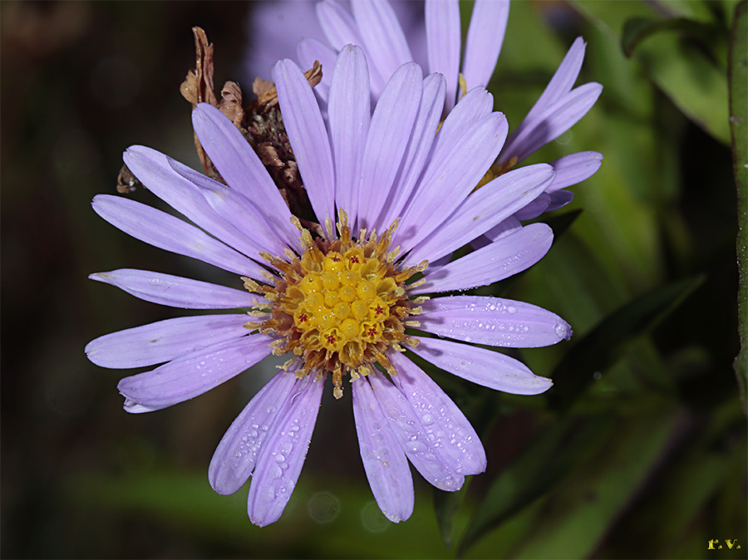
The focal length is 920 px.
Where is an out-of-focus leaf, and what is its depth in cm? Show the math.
Location: (614, 340)
Edges: (548, 396), (701, 277)
Size in pixels = sqrt((701 - 548)^2 + (396 - 277)^2) = 194 px
Physical size: about 1.4 cm
Depth = focal length * physical size / size in pixels = 920 * 1.4 / 194 = 6.6 cm
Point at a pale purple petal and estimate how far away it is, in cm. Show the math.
Location: (348, 125)
Edges: (350, 223), (351, 45)
Size in pixels = sqrt((351 - 350)^2 + (223 - 45)^2) = 178 px
Physical size: about 1.1 cm
Depth = focal length * physical size / size in pixels = 920 * 1.1 / 178 = 5.7 cm
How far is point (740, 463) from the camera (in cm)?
8.1
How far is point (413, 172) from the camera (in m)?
0.060
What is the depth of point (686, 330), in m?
0.090
